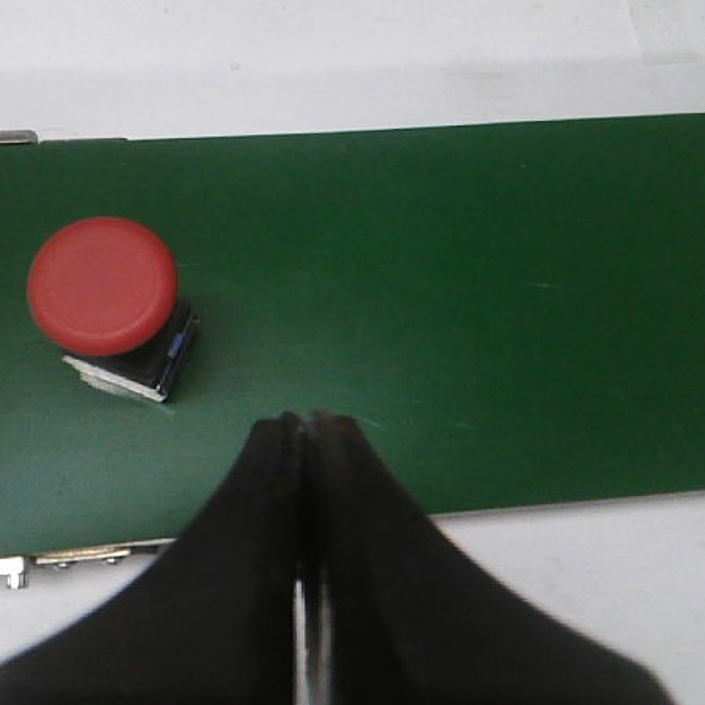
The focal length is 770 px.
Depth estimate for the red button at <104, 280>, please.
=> 20.3 cm.
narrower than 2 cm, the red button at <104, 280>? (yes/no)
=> No.
